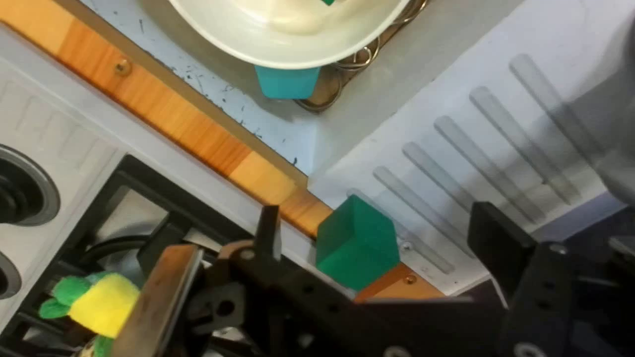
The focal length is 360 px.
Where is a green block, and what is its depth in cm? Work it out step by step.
Pixel: (358, 251)
Opposite edges: (327, 274), (387, 217)
Apparent size = sqrt((387 - 327)^2 + (274 - 217)^2) = 83 px
True size ≈ 4.2 cm
Distance = focal length * true size / apparent size = 360 * 4.2 / 83 = 18.2 cm
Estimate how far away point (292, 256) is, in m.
0.190
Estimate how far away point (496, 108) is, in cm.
15.5
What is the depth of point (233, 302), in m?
0.099
